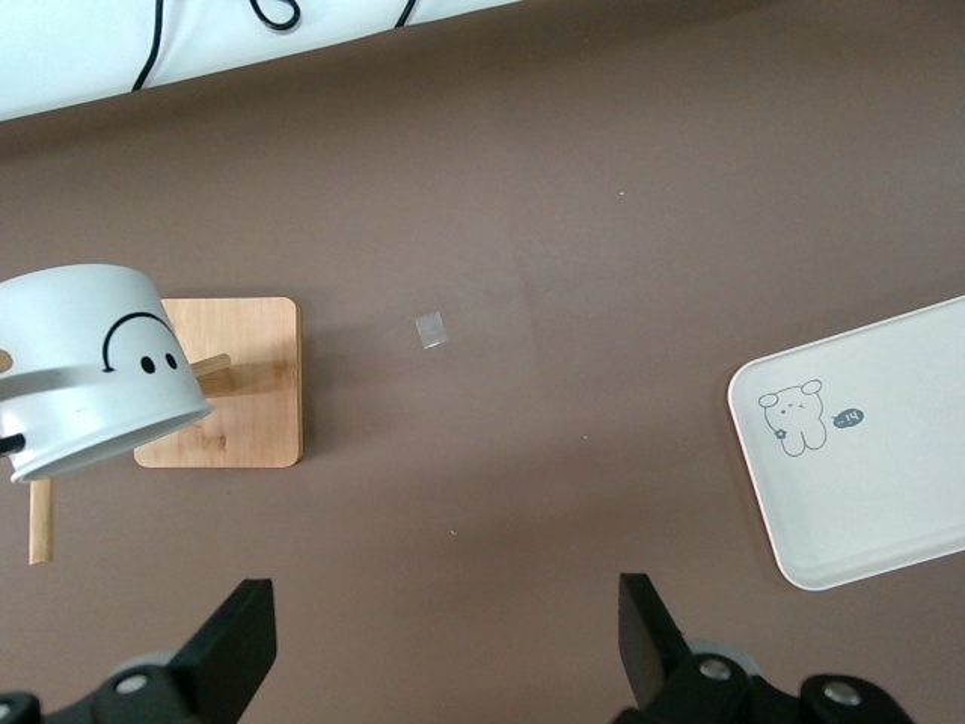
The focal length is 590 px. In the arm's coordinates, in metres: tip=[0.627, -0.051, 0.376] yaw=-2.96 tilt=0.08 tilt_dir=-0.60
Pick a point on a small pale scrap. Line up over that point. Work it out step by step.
Small pale scrap: pixel (430, 325)
Going straight down, the gripper lands at: (500, 421)
Gap right in the picture ≈ -0.063 m
Gap up in the picture ≈ 0.092 m
Picture right, in the arm's axes = (cos(yaw), sin(yaw)) = (cos(-2.96), sin(-2.96)) = (-0.984, -0.181)
Picture up, in the arm's axes = (-sin(yaw), cos(yaw)) = (0.181, -0.984)
Move = gap right × picture right + gap up × picture up = -0.063 × (-0.984, -0.181) + 0.092 × (0.181, -0.984) = (0.079, -0.079) m
Target = tip + move = (0.627, -0.051) + (0.079, -0.079) = (0.706, -0.130) m
Length of the move = √(0.079² + (-0.079)²) = 0.112 m
Lined up before moving (within 0.02 m)? 0.112 ≥ 0.02, so no
